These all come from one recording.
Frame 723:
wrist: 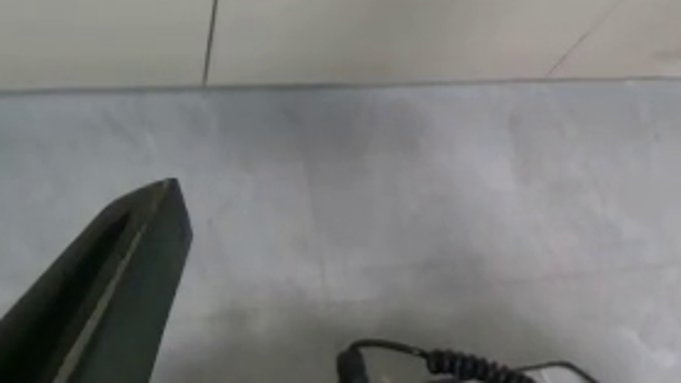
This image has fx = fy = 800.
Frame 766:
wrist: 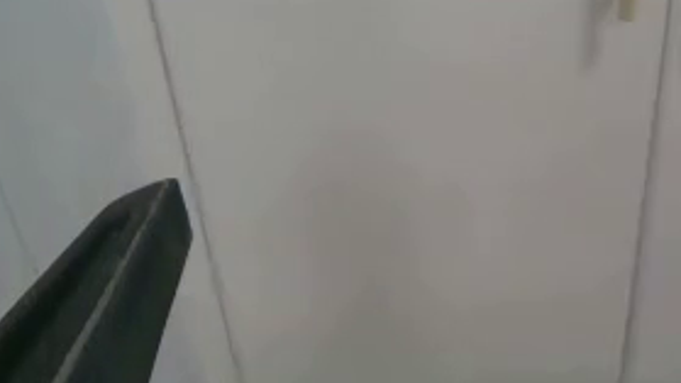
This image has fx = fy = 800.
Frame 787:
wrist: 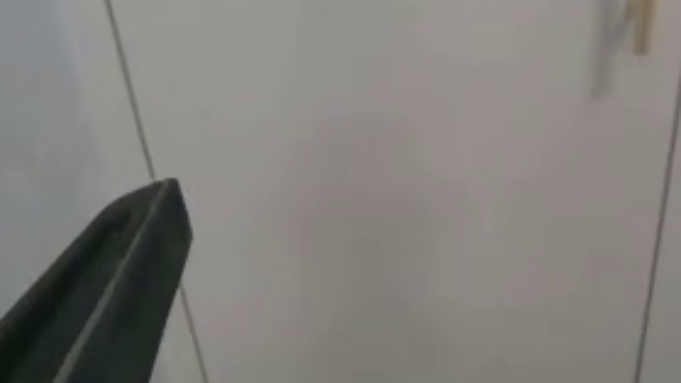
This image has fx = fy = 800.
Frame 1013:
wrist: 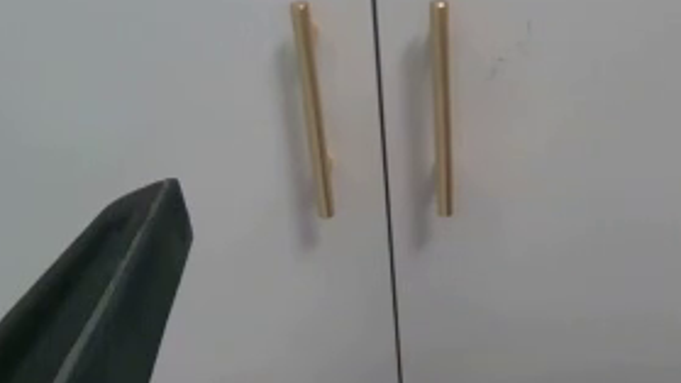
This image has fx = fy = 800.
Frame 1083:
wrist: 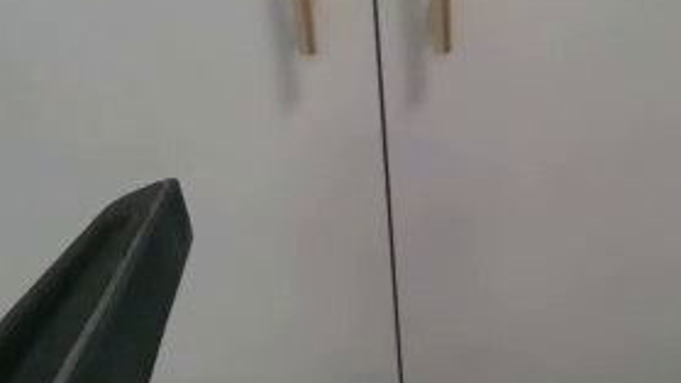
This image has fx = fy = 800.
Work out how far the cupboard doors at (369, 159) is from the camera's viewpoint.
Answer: In this image, the depth of the cupboard doors at (369, 159) is roughly 517 mm.
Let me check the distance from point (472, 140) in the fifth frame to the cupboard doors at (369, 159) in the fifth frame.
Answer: In the real scene, point (472, 140) in the fifth frame and the cupboard doors at (369, 159) in the fifth frame are separated by 67 mm, point to point.
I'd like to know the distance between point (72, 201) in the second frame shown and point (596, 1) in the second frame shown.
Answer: A string stretched from point (72, 201) in the second frame shown to point (596, 1) in the second frame shown would measure 392 mm.
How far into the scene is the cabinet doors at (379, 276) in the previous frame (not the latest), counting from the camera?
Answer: The camera's distance to the cabinet doors at (379, 276) in the previous frame (not the latest) comes out to 562 mm.
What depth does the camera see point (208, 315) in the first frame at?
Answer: Seen from the camera, point (208, 315) in the first frame lies at a depth of 837 mm.
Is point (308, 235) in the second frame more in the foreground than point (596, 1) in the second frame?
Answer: no
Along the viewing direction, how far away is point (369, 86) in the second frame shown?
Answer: The estimated depth of point (369, 86) in the second frame shown from the camera is 619 mm.
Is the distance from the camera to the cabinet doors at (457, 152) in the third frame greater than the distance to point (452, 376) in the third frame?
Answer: no
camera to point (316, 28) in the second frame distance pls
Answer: Point (316, 28) in the second frame is at a depth of 599 mm.
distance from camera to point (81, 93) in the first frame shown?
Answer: Relative to the camera, point (81, 93) in the first frame shown sits at a depth of 876 mm.
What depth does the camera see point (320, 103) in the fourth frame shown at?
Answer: By my estimate, point (320, 103) in the fourth frame shown is 495 mm from the camera.
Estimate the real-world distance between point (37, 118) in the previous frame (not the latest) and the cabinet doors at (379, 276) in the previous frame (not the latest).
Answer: The straight-line distance between point (37, 118) in the previous frame (not the latest) and the cabinet doors at (379, 276) in the previous frame (not the latest) is 242 mm.
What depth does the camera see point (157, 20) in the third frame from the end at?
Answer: Relative to the camera, point (157, 20) in the third frame from the end sits at a depth of 535 mm.
